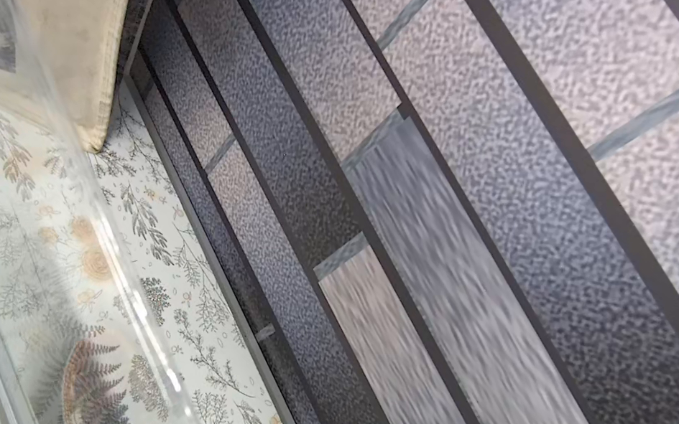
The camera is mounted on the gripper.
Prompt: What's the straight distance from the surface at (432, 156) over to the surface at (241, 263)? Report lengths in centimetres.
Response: 27.3

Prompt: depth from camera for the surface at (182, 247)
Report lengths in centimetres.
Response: 57.4

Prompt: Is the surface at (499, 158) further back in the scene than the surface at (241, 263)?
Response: no

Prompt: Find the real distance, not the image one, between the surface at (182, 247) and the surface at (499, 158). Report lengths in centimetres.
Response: 36.3

